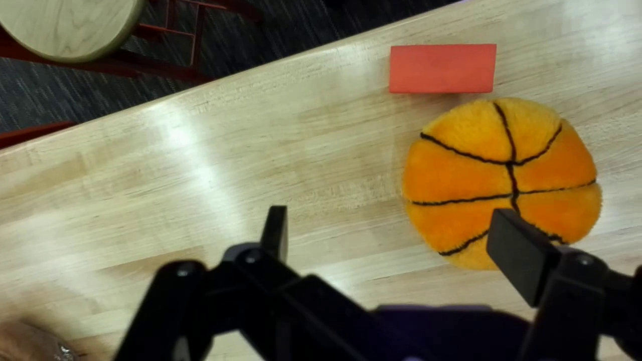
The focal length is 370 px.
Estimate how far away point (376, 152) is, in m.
0.353
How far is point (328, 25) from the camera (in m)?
1.179
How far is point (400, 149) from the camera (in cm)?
35.0
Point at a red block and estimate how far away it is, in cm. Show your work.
Location: (443, 68)
Opposite edges: (389, 68), (494, 68)
Apparent size = 494 - 389 = 105 px
Physical size: about 8.0 cm
Distance = focal length * physical size / apparent size = 370 * 8.0 / 105 = 28.2 cm
